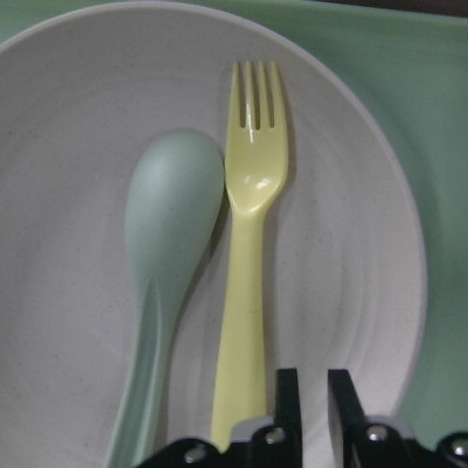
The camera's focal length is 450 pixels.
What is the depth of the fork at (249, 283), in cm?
17.5
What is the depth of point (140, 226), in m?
0.173
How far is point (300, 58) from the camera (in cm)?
15.8
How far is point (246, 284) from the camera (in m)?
0.176
